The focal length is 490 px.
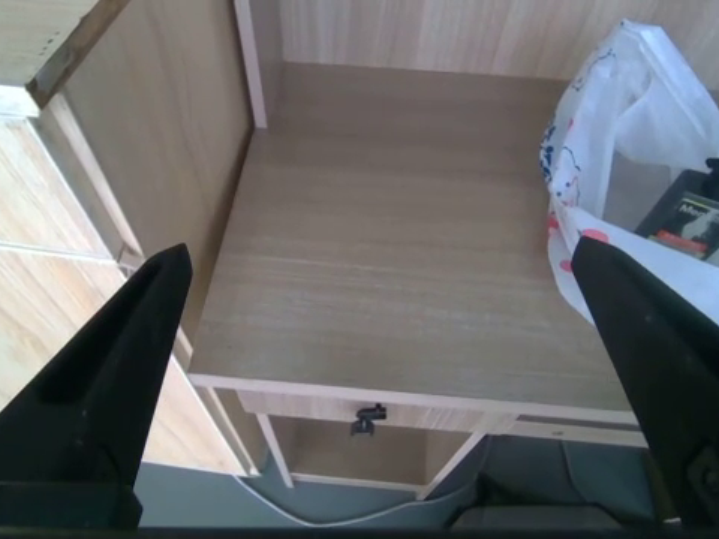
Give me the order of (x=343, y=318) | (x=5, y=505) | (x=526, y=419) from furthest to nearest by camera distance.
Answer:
(x=526, y=419)
(x=343, y=318)
(x=5, y=505)

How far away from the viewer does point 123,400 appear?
89 millimetres

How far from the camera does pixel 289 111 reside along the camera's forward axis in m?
0.616

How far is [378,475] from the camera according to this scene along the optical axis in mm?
924

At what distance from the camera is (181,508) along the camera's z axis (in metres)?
0.968

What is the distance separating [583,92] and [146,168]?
403mm

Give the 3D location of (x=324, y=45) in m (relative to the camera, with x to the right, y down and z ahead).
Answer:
(-0.047, -0.289, 0.650)

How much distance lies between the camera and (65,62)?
0.257m

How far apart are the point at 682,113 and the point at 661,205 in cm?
14.3

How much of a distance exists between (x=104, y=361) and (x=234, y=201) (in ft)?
1.495

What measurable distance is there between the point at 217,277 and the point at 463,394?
246 mm

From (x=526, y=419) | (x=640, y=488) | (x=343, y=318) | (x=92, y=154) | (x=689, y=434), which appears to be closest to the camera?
(x=689, y=434)

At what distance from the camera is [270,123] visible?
59.9 centimetres

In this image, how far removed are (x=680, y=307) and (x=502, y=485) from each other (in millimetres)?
1043

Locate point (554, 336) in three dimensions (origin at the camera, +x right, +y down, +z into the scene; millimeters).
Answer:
(173, 60, 456)

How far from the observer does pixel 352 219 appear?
52.0 cm

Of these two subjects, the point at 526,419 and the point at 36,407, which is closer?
the point at 36,407

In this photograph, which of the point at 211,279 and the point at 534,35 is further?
the point at 534,35

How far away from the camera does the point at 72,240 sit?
33.3cm

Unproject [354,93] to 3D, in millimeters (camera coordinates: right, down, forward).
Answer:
(-8, -224, 643)

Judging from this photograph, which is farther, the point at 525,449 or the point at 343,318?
the point at 525,449

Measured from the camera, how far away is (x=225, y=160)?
1.713ft

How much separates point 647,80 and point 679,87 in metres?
0.031
